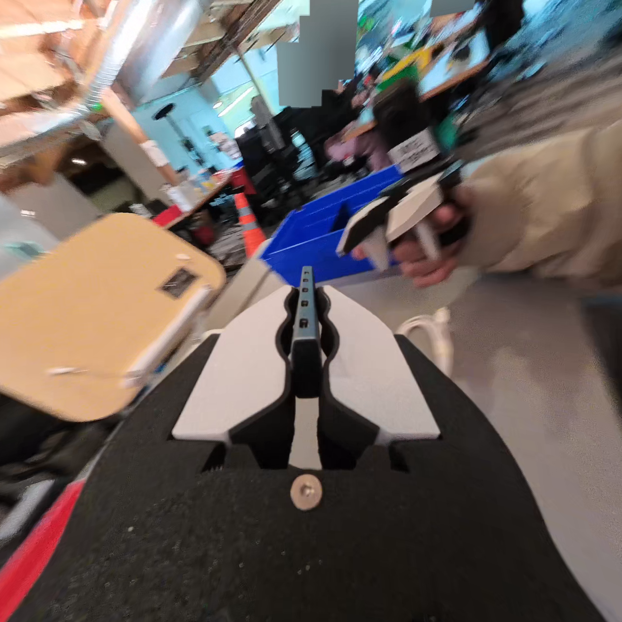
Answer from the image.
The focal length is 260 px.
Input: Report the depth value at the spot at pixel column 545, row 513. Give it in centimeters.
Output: 18.1 centimeters.
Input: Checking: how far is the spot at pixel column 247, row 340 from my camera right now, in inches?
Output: 3.6 inches or so.
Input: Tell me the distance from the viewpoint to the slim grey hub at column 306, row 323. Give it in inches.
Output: Around 3.7 inches.
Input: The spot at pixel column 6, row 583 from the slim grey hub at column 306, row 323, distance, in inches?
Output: roughly 17.7 inches
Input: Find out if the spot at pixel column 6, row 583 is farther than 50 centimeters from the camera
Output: No
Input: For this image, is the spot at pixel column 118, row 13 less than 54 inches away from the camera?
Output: No
